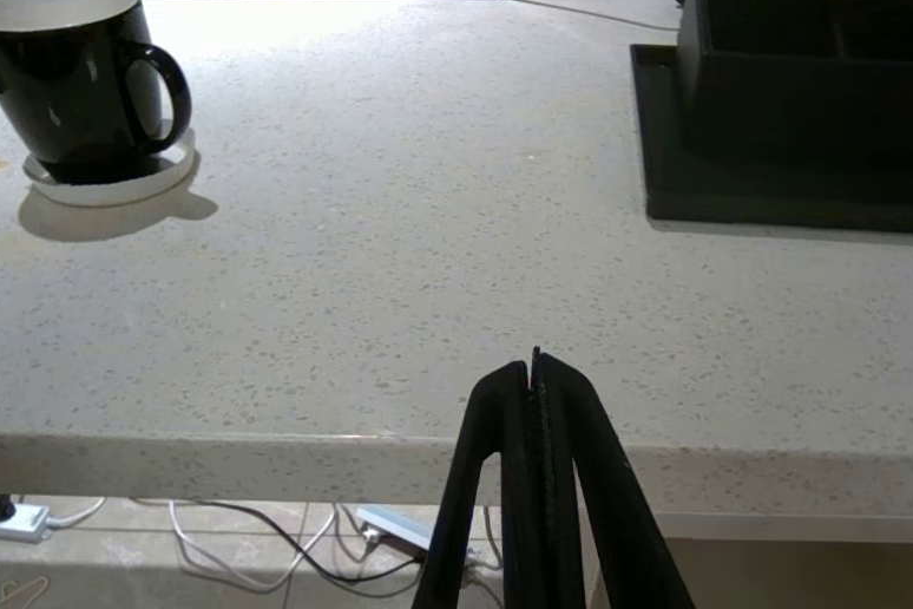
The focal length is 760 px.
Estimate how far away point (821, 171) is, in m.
0.41
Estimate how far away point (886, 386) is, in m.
0.30
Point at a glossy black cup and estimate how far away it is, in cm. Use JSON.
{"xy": [59, 37], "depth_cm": 37.0}
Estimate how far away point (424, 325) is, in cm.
33.6
